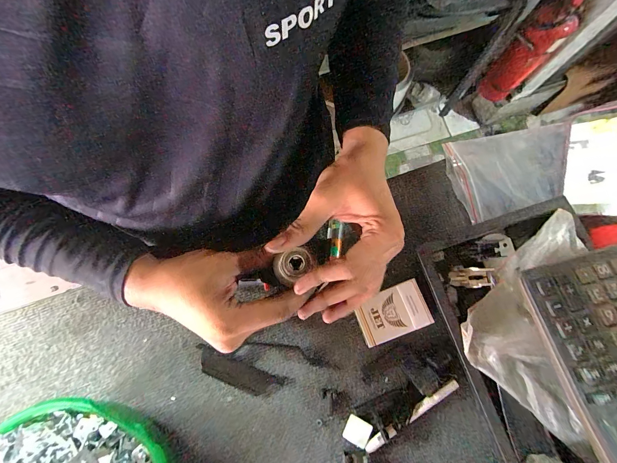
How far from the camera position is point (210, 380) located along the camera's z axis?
38.1 centimetres

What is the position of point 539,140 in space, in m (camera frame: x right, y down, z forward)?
(0.351, -0.139, 0.441)

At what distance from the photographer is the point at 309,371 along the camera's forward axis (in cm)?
37.9

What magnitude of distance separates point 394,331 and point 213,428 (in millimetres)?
262

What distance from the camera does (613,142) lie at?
0.395m

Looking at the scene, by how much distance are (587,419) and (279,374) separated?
0.314m

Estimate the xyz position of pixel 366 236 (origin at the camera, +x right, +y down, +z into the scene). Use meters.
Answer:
(0.049, 0.004, 0.242)

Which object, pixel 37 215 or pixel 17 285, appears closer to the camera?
pixel 37 215

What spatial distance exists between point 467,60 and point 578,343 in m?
1.259

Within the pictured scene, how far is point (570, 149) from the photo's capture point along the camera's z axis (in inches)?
16.69

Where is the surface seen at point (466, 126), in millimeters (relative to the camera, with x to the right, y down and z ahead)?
(876, -582, 1607)

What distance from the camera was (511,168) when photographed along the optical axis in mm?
422

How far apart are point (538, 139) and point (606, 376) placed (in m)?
0.332

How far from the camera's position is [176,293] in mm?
253

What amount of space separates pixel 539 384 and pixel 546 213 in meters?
0.192

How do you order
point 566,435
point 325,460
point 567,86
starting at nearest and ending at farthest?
point 566,435 < point 325,460 < point 567,86

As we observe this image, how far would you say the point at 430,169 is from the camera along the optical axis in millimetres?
453

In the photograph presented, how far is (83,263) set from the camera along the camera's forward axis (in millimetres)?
267

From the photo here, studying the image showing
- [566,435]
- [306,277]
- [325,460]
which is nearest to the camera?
[306,277]

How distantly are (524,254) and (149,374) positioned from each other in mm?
500

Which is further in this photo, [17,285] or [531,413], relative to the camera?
[17,285]

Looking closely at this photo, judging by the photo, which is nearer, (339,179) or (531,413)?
(339,179)

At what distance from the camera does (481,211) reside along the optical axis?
0.395m
